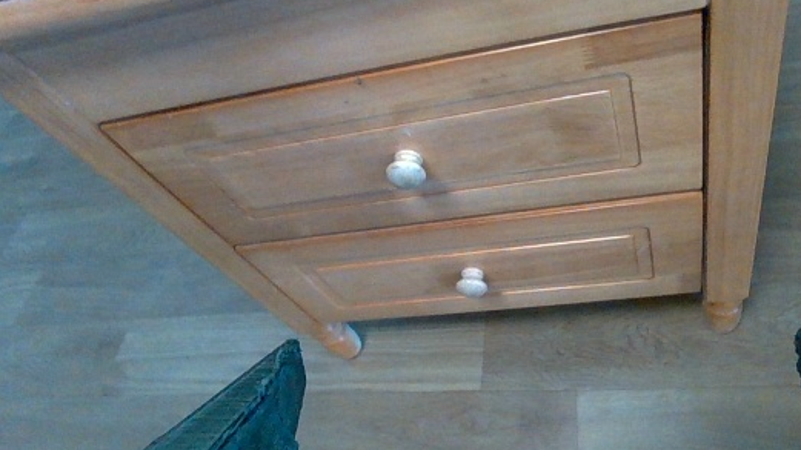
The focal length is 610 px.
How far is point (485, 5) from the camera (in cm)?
30.0
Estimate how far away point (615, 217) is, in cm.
44.3
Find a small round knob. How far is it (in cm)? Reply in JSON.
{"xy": [406, 172], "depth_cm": 38.6}
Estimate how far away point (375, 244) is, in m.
0.492
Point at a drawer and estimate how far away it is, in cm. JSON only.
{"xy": [638, 246], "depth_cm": 47.7}
